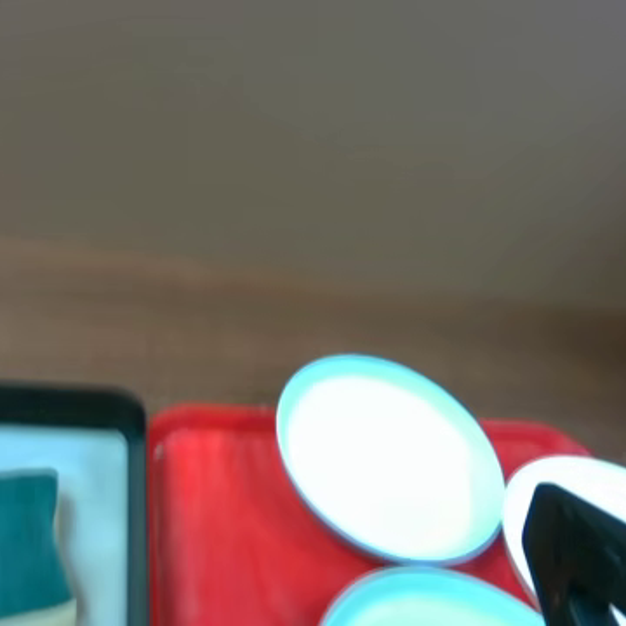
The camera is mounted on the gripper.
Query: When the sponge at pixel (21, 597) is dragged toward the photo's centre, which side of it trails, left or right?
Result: left
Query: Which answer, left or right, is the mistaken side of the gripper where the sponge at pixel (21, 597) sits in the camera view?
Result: right
